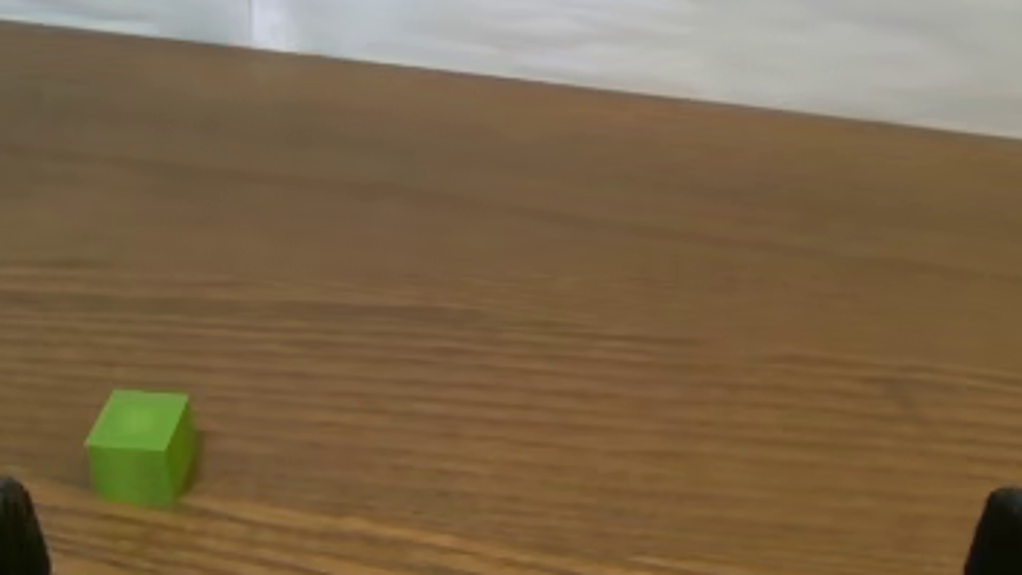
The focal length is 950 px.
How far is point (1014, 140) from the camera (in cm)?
61.8
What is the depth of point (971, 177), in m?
0.56
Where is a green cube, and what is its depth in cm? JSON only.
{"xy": [142, 440], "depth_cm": 30.8}
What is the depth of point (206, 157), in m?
0.51
